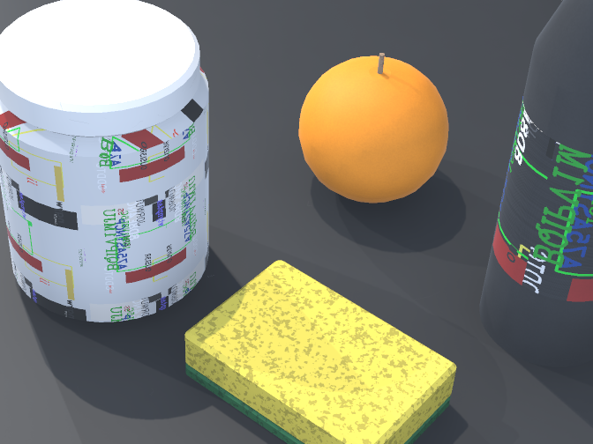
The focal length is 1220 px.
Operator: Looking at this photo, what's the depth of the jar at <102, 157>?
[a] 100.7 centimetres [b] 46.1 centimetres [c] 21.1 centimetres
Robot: b
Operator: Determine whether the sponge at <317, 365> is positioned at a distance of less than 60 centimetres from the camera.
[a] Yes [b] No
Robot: a
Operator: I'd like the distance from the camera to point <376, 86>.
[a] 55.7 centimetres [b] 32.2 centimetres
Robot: a
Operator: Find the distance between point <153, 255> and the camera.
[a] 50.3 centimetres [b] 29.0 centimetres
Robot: a
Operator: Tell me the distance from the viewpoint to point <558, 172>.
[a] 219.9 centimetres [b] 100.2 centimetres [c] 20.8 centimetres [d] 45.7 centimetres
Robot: d
